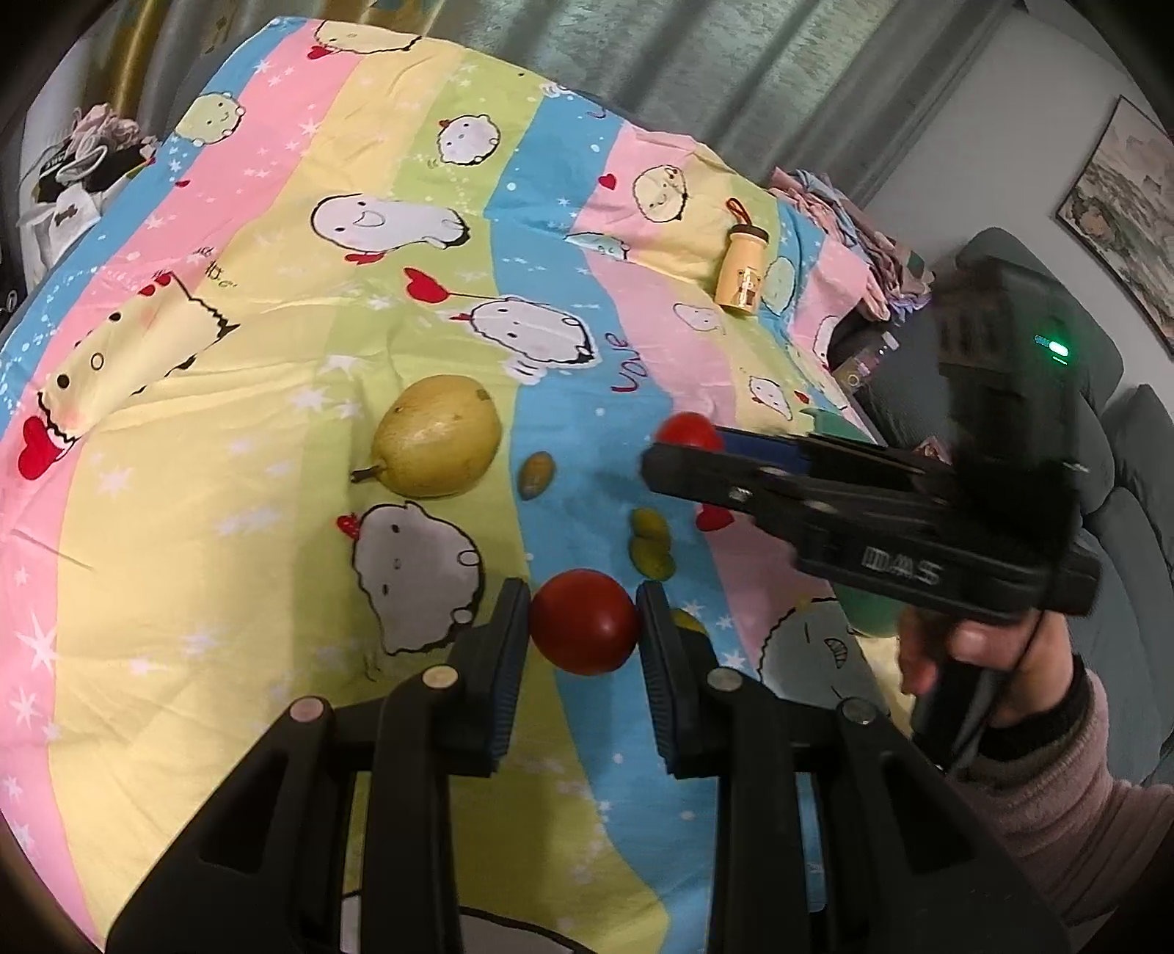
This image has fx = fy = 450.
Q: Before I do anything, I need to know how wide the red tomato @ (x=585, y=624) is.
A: 2.9 cm.
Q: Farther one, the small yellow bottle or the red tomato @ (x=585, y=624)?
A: The small yellow bottle.
